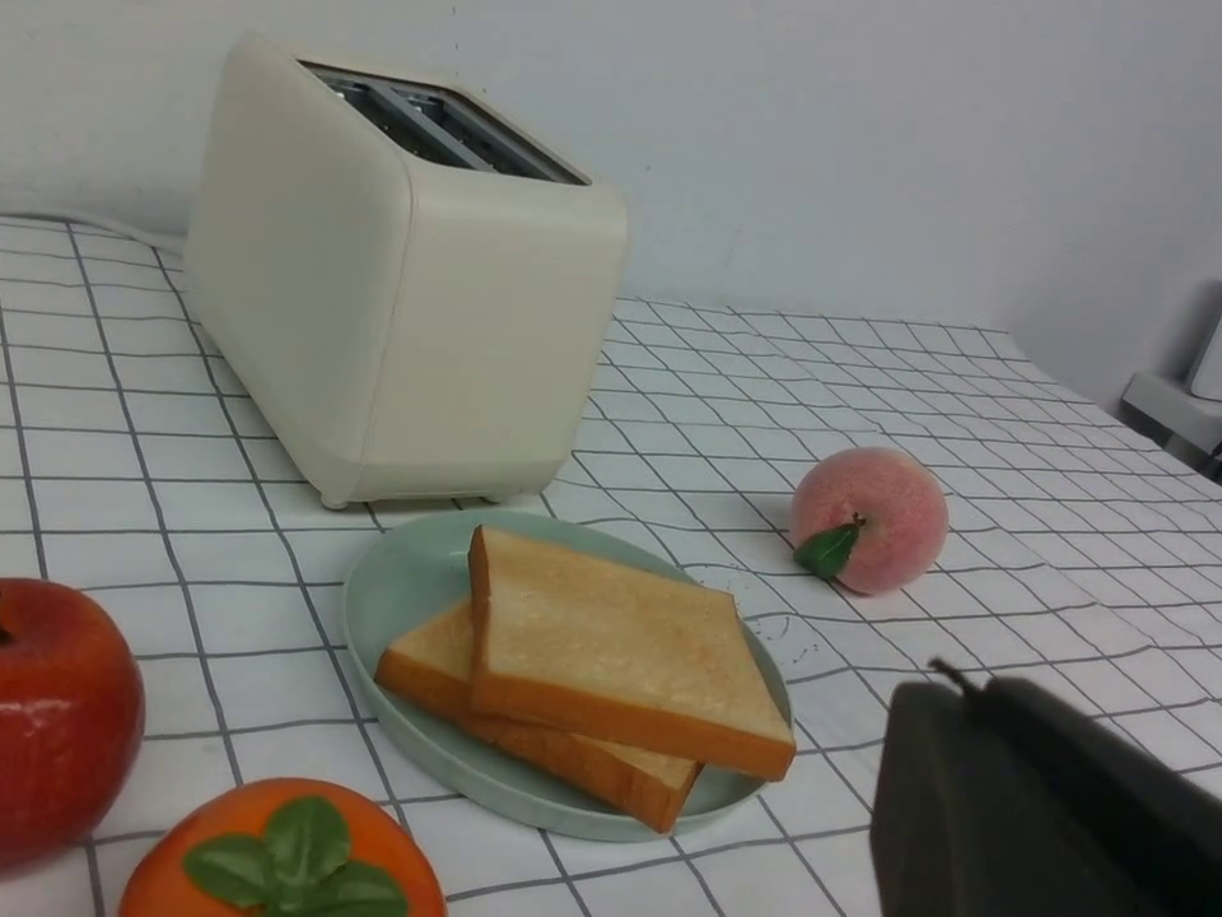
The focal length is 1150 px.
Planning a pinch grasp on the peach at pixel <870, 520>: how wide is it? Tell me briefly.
8 centimetres or so.

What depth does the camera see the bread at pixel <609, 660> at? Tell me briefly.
Maybe 41 centimetres.

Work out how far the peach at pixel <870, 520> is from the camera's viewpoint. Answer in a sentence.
It's about 57 centimetres away.

